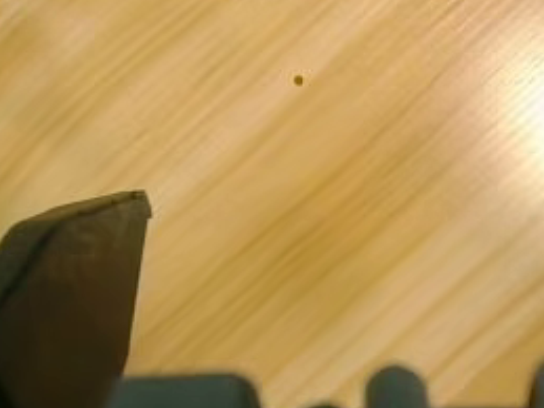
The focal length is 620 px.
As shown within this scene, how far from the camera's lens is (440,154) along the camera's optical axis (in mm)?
236

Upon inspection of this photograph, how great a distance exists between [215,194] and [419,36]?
9.9cm

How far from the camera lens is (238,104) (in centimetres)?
24.3

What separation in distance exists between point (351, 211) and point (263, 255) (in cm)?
3.8

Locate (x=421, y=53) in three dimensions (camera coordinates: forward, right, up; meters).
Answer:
(0.235, 0.057, 0.058)

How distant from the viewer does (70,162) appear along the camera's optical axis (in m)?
0.251

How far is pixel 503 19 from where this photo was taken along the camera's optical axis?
0.231m

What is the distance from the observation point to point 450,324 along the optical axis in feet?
0.778

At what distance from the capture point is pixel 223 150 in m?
0.245

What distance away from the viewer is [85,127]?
0.250 m

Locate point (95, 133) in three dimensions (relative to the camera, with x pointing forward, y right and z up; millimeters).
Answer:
(250, -65, 26)

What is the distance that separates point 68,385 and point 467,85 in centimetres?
18.9

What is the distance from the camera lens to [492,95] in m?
0.233

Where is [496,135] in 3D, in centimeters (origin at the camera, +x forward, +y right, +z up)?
(23.3, 8.7, 2.7)

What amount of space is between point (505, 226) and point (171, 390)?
0.662ft

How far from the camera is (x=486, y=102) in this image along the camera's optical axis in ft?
0.765

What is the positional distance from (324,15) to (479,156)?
0.080m
